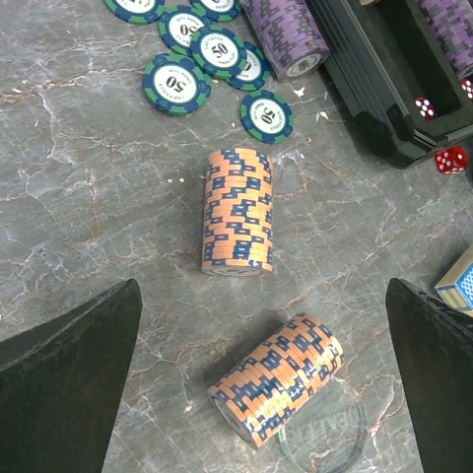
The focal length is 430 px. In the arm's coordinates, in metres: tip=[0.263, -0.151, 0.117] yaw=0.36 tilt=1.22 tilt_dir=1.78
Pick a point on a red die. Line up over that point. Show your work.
Red die: pixel (448, 165)
Going straight down, the gripper lands at: (192, 323)
Gap right in the image ≈ 0.202 m
Gap up in the image ≈ 0.134 m
Image right, in the arm's axes = (cos(yaw), sin(yaw)) = (cos(0.36), sin(0.36)) = (0.936, 0.352)
Image up, in the arm's axes = (-sin(yaw), cos(yaw)) = (-0.352, 0.936)
Move = gap right * image right + gap up * image up = 0.202 * (0.936, 0.352) + 0.134 * (-0.352, 0.936) = (0.142, 0.197) m
Goal = tip + move = (0.263, -0.151) + (0.142, 0.197) = (0.405, 0.046) m
Length of the move = sqrt(0.142^2 + 0.197^2) = 0.243 m
Lined up before the move (within 0.02 m)? 0.243 >= 0.02, so no
